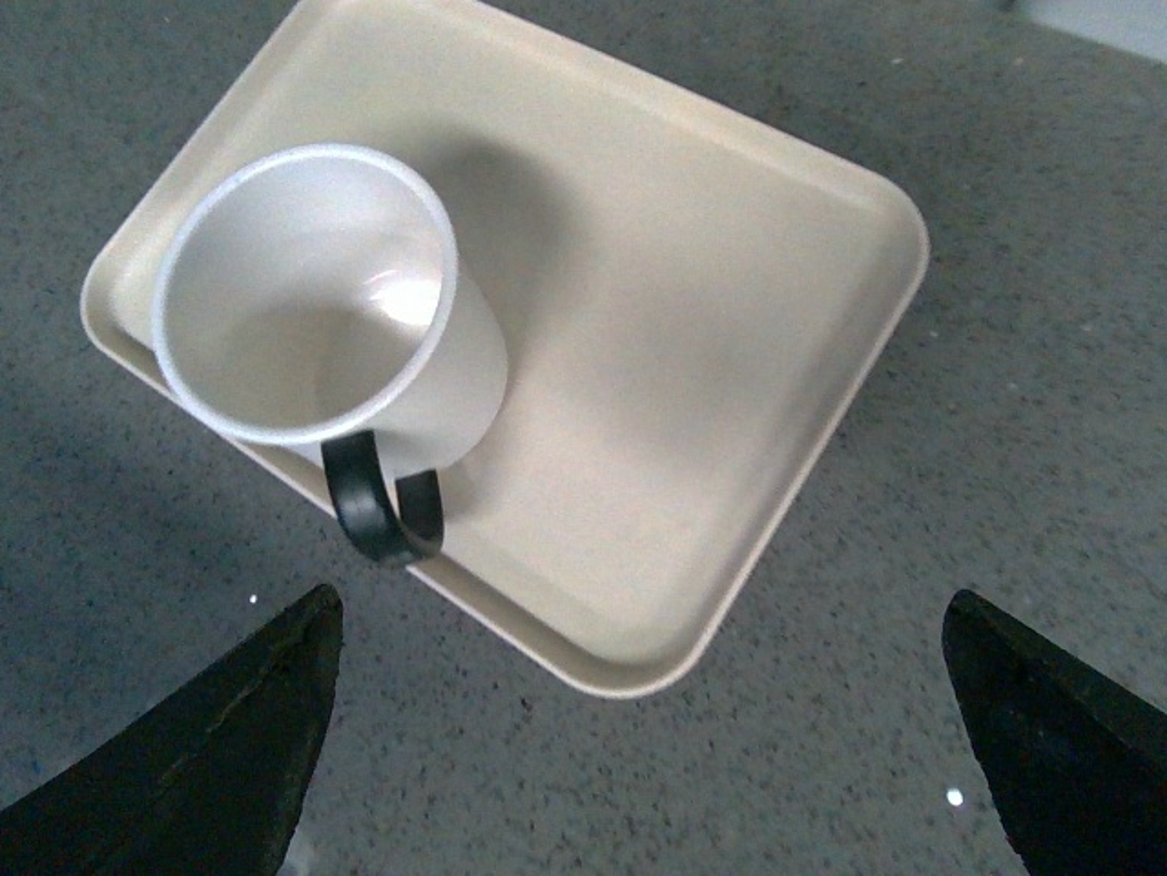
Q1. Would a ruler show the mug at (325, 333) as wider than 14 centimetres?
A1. nope

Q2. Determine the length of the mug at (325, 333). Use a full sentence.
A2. End to end, the mug at (325, 333) spans about 11.6 centimetres.

